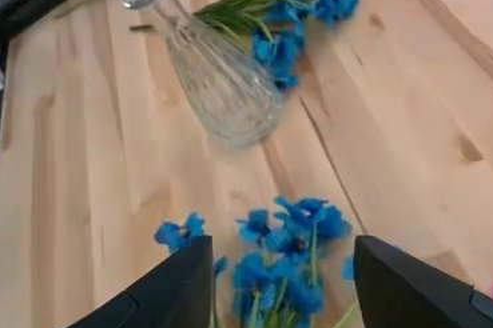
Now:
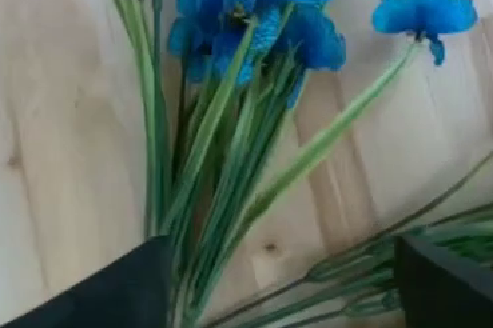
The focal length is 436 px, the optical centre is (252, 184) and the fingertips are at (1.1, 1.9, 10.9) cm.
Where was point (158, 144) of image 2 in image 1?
out of view
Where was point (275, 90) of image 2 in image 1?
out of view
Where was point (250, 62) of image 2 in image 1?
[260, 317]
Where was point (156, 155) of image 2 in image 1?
out of view
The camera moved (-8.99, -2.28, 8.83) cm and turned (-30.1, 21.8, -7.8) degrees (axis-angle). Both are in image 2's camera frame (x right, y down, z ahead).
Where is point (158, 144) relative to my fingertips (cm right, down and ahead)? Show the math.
In image 1: out of view, so can't triangulate
Estimated depth: about 16.8 cm
Right of the camera = (x - centre x) * depth / focal length = (158 - 252) * 16.8 / 436 = -3.6 cm
Down from the camera = (y - centre y) * depth / focal length = (144 - 184) * 16.8 / 436 = -1.5 cm
From the fingertips = (right, down, depth) - fingertips = (-3.6, -1.5, 16.8) - (1.1, 1.9, 10.9) = (-4.7, -3.4, 5.9) cm
Between the fingers? no
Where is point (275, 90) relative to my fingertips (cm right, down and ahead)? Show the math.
In image 1: out of view, so can't triangulate
Estimated depth: about 16.0 cm
Right of the camera = (x - centre x) * depth / focal length = (275 - 252) * 16.0 / 436 = 0.8 cm
Down from the camera = (y - centre y) * depth / focal length = (90 - 184) * 16.0 / 436 = -3.4 cm
From the fingertips = (right, down, depth) - fingertips = (0.8, -3.4, 16.0) - (1.1, 1.9, 10.9) = (-0.3, -5.3, 5.1) cm
Between the fingers? no
